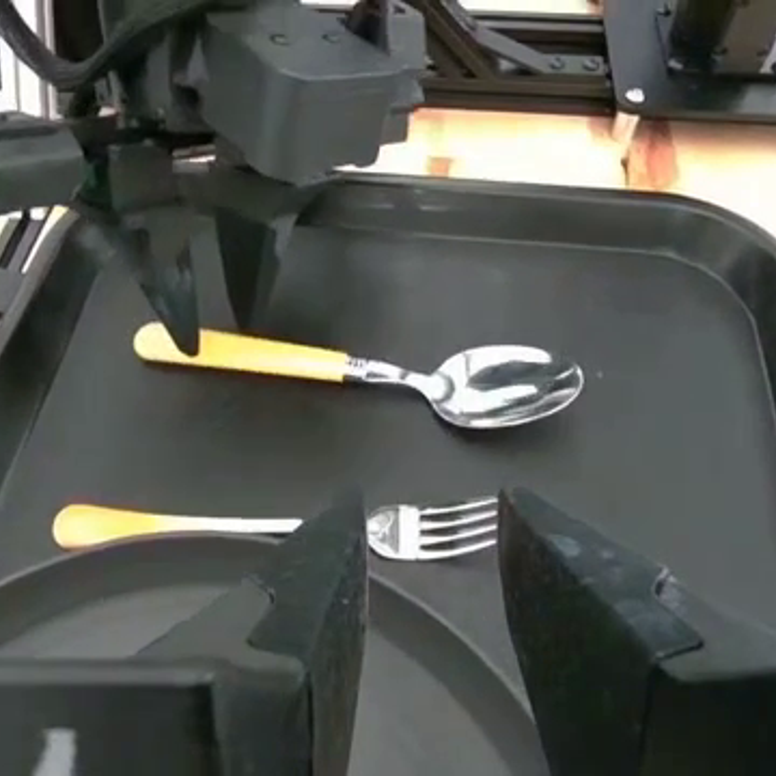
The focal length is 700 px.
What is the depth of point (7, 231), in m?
0.358
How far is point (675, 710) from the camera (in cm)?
5.6
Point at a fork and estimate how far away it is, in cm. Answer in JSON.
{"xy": [445, 531], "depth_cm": 26.6}
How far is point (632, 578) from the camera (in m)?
0.074
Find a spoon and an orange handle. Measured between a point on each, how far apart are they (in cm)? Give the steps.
Spoon: at (496, 386), depth ~ 29.3 cm
Orange handle: at (233, 352), depth ~ 30.5 cm
Difference in the image plane ~ 11.4 cm
Depth difference = 30.5 - 29.3 = 1.2 cm
Straight-line distance = sqrt(difference in the image plane**2 + depth difference**2) = sqrt(11.4**2 + 1.2**2) = 11.5 cm
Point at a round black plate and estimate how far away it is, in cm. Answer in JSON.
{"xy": [445, 723], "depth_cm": 22.6}
